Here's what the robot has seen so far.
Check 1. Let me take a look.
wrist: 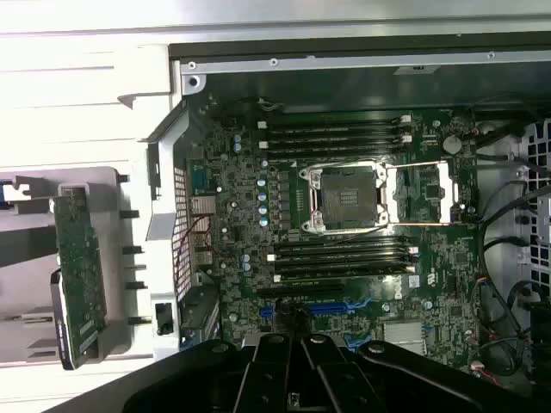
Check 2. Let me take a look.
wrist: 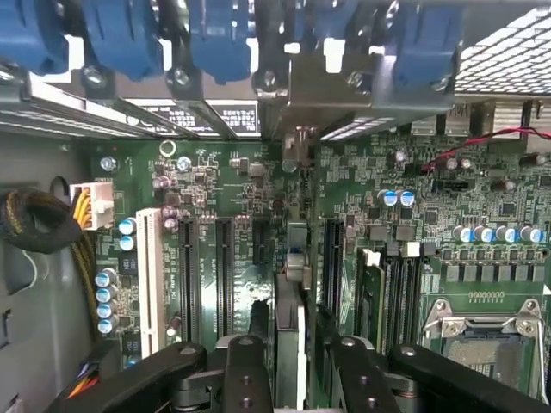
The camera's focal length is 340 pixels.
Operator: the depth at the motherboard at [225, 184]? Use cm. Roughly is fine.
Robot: 19 centimeters
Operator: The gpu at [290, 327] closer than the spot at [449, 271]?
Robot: Yes
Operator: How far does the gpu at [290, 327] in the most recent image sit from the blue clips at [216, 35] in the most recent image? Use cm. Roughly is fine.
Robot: 10 centimeters
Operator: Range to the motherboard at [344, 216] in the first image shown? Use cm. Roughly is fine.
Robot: 36 centimeters
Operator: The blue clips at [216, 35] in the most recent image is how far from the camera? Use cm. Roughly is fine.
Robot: 7 centimeters
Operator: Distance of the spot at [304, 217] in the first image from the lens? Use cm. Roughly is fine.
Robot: 36 centimeters
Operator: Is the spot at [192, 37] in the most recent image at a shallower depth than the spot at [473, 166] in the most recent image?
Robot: Yes
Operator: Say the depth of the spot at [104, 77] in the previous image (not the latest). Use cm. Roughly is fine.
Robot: 37 centimeters
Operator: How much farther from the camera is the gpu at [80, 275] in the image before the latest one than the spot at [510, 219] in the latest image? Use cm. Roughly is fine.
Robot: 12 centimeters
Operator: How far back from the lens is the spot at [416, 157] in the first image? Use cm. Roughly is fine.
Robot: 36 centimeters
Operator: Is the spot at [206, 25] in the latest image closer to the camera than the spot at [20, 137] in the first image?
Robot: Yes
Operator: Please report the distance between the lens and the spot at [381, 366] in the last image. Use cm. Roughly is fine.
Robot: 10 centimeters
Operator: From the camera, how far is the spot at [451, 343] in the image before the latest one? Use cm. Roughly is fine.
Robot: 37 centimeters
